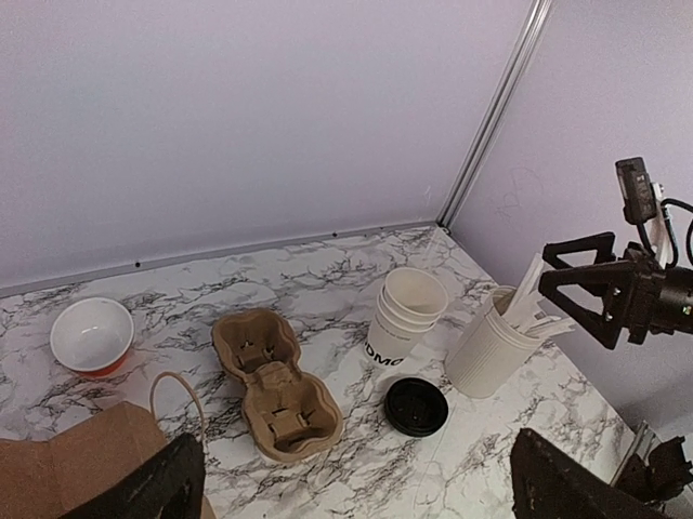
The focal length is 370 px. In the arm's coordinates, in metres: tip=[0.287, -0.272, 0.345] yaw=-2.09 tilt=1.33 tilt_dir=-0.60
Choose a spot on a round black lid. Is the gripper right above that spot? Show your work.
Round black lid: at (415, 404)
Going straight down, the gripper lands: below the image
Error right in the image ≈ 0.183 m
Error up in the image ≈ 0.215 m
Image right, in the arm's axes = (cos(yaw), sin(yaw)) = (cos(-2.09), sin(-2.09)) = (-0.496, -0.868)
Image up, in the arm's axes = (-sin(yaw), cos(yaw)) = (0.868, -0.496)
Move = error right × image right + error up × image up = 0.183 × (-0.496, -0.868) + 0.215 × (0.868, -0.496) = (0.096, -0.265) m
New position = tip + move = (0.287, -0.272) + (0.096, -0.265) = (0.383, -0.537) m
Length of the move = √(0.096² + (-0.265)²) = 0.282 m
Lined up (within 0.02 m)? 0.282 ≥ 0.02, so no
